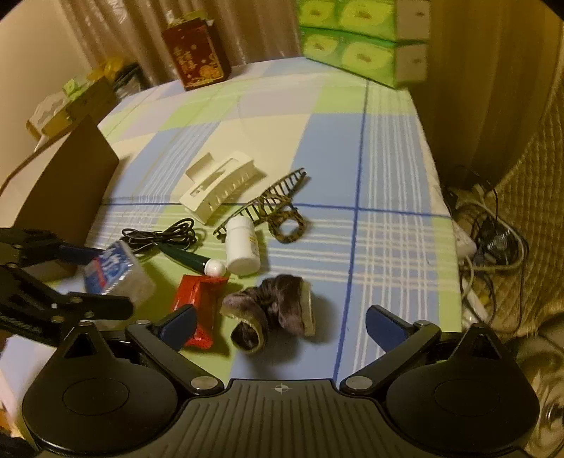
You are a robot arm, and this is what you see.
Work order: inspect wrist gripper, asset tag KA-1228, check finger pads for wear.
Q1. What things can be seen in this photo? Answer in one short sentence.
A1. There are black grippers, a checked table covering, a small white bottle, a red item, a crumpled brown and pale item, a cream-coloured object, dark coils, several boxes and some cables.

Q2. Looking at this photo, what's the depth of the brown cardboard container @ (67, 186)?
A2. 26.8 cm.

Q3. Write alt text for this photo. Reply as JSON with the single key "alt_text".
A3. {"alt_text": "A black gripper reaches over a checked table scattered with small items, with another robot arm at the left."}

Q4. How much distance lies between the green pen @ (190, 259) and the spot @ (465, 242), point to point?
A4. 52.2 cm.

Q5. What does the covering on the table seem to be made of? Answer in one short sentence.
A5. It seems to be made of cloth or a thin plastic sheet.

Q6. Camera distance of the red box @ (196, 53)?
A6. 42.3 cm.

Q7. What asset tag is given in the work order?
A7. KA-1228

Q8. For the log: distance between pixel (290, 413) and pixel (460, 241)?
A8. 55.9 cm.

